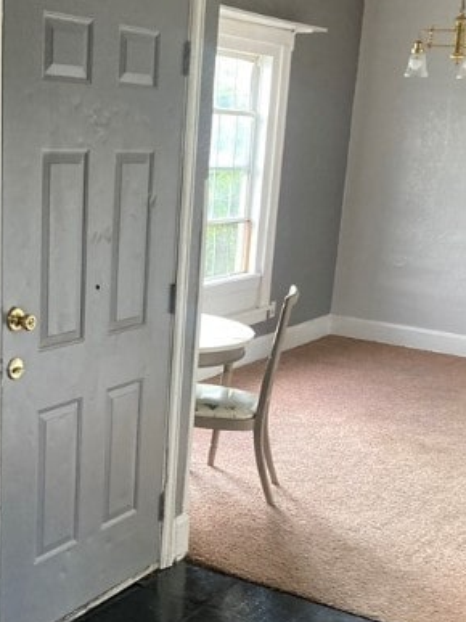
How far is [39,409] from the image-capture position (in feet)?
9.01

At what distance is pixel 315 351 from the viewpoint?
704cm

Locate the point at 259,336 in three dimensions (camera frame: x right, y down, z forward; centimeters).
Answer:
(17, 18, 655)

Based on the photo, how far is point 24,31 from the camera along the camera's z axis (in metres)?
2.53

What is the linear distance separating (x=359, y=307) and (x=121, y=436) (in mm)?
4636

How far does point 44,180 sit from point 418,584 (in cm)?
195

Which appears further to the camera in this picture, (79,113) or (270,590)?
(270,590)

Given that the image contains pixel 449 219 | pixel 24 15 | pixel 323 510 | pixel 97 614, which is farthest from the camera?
pixel 449 219

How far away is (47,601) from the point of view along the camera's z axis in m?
2.89

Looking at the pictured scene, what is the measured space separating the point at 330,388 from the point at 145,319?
3.10 m

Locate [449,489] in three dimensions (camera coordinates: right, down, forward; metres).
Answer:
(0.99, 0.82, 4.51)

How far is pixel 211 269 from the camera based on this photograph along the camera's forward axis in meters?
5.99

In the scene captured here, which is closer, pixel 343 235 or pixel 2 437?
pixel 2 437

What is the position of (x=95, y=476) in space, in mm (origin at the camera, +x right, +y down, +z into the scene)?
(-433, 521, 3026)

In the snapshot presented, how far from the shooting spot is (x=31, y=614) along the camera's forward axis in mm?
2828

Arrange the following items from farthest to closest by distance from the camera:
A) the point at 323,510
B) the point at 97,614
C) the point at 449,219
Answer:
the point at 449,219 > the point at 323,510 > the point at 97,614

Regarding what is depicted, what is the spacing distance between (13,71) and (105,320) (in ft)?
2.60

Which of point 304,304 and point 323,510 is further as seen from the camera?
point 304,304

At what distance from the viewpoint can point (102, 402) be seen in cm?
300

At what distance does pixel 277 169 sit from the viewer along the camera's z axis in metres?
6.33

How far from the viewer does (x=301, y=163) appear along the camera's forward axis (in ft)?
22.0

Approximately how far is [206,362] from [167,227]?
3.06 ft

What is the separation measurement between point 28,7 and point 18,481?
4.11 feet
